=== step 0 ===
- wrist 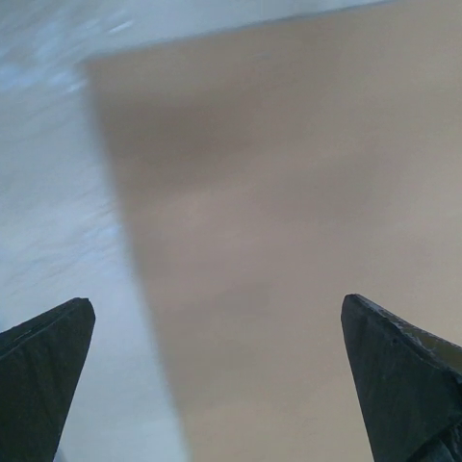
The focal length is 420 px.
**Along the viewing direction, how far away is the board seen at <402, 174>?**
Around 0.232 m

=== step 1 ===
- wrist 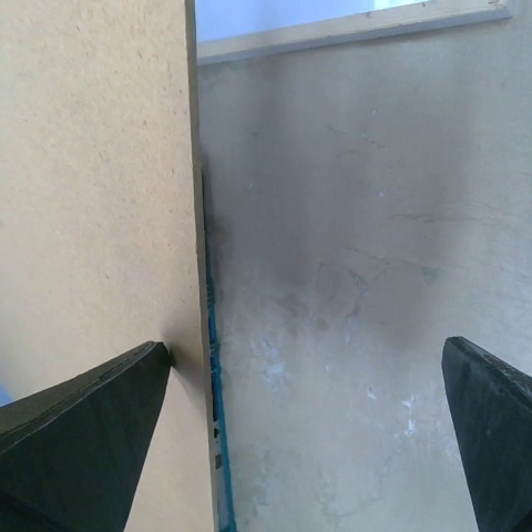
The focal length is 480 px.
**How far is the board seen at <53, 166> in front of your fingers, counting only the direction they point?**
Around 0.050 m

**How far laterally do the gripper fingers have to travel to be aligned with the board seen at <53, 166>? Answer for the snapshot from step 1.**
Left by 0.084 m

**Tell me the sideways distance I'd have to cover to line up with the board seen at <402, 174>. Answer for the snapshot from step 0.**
Right by 0.100 m

